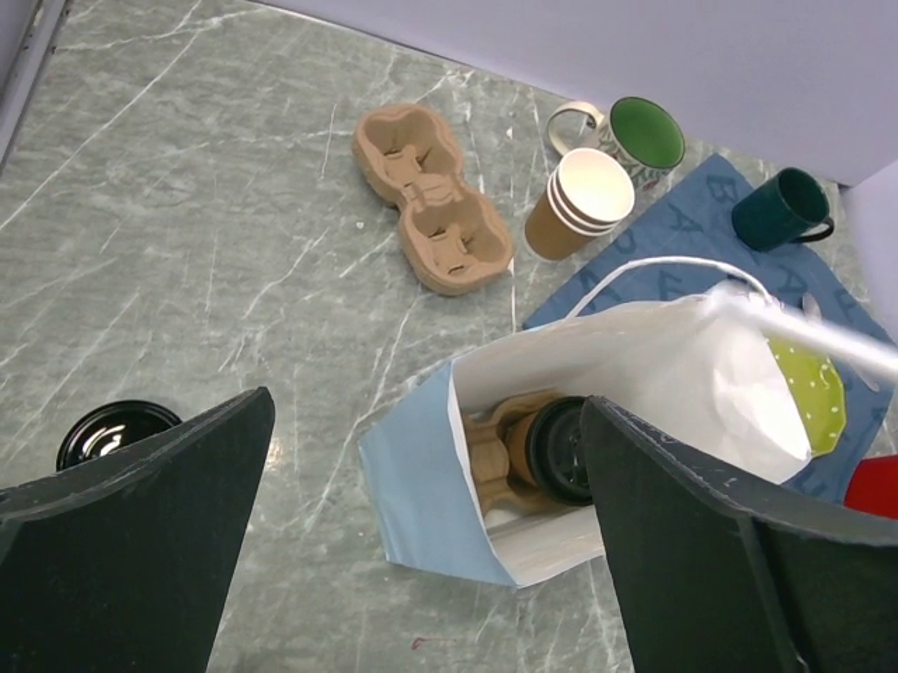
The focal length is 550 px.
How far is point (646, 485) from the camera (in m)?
0.102
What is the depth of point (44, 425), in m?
0.438
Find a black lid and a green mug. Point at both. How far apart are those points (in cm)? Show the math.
Black lid: at (126, 421), depth ≈ 41.8 cm
Green mug: at (790, 204), depth ≈ 76.2 cm
Gap across the image ≈ 77.0 cm
Depth gap = 76.2 - 41.8 = 34.4 cm
Total distance = sqrt(gap across the image^2 + depth gap^2) = sqrt(77.0^2 + 34.4^2) = 84.3 cm
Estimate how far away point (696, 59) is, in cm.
70.9
